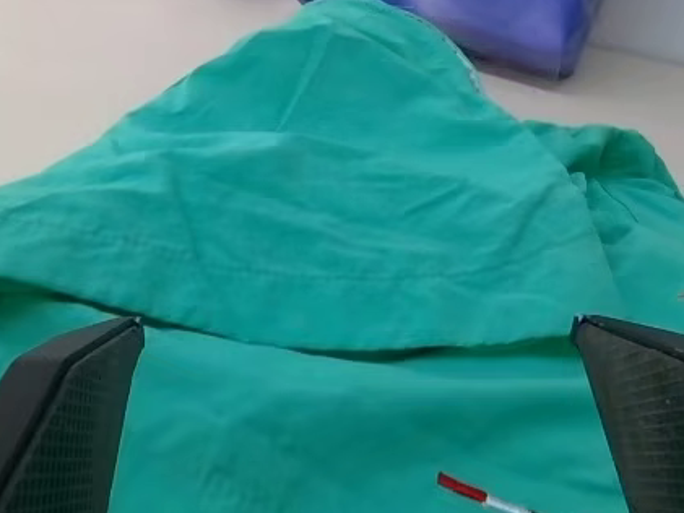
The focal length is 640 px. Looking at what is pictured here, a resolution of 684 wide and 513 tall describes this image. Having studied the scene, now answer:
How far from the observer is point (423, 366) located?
213 millimetres

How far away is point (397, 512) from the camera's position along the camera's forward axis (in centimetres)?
16.1

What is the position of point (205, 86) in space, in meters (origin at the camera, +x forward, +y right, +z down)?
(0.307, -0.066, -0.082)

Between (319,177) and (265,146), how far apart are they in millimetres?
25

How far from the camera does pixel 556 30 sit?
48.6 cm

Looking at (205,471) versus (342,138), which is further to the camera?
(342,138)

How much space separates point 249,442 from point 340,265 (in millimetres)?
87

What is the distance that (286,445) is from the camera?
0.16 meters

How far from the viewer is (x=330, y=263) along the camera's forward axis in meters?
0.23

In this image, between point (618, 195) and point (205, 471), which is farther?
point (618, 195)

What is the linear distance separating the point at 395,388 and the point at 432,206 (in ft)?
0.34

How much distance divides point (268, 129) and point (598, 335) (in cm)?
22.8

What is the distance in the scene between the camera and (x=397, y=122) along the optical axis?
315 millimetres

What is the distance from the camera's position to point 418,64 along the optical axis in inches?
13.41

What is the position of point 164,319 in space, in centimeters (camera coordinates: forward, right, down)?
(19.9, -5.6, 2.0)

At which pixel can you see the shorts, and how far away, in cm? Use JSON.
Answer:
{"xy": [348, 375], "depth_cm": 18.3}

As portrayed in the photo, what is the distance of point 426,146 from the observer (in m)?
0.30
